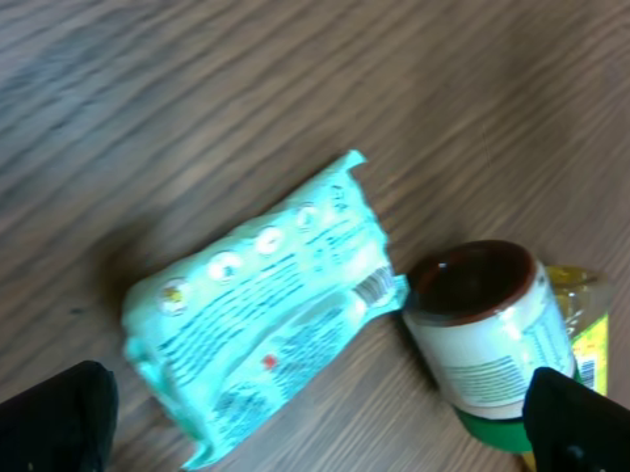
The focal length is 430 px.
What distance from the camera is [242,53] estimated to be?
17.5 centimetres

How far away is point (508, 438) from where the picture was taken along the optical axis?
20.1cm

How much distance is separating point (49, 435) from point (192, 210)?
10.5 cm

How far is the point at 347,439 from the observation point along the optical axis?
0.218 meters

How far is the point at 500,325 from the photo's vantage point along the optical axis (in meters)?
0.174

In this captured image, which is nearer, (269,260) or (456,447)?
(269,260)

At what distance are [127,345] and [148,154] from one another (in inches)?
2.76

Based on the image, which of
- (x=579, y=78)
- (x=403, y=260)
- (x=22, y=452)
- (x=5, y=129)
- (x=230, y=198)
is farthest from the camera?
(x=579, y=78)

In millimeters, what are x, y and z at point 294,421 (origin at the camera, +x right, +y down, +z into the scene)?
(-10, 88, 201)

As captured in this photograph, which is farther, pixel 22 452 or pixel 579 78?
pixel 579 78

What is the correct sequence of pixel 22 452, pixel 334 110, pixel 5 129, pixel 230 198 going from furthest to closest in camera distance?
pixel 334 110 → pixel 230 198 → pixel 5 129 → pixel 22 452

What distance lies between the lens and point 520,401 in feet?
0.616

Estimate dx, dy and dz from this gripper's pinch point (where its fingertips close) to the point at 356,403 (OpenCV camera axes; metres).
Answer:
(0.022, 0.052, 0.123)

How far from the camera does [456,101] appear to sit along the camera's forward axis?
237 mm

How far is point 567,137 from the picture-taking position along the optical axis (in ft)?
0.961

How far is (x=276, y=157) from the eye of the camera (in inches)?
7.32

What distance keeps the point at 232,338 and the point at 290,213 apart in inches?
2.04

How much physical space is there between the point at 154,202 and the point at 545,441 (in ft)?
0.471

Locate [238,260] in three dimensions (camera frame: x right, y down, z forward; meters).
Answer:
(-0.028, 0.009, 0.153)

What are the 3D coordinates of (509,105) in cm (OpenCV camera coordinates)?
(11.9, -8.0, 26.0)

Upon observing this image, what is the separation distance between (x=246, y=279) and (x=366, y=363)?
0.094 m

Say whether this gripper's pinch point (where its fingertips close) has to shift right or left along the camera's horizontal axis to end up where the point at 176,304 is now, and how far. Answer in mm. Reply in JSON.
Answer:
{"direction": "left", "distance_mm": 45}

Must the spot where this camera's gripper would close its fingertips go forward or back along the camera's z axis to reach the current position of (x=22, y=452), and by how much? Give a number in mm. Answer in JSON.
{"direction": "back", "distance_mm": 26}

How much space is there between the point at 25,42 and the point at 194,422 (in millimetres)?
139

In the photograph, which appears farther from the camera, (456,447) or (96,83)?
(456,447)

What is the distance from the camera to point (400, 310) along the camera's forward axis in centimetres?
22.7

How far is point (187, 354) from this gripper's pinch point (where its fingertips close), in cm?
6.5
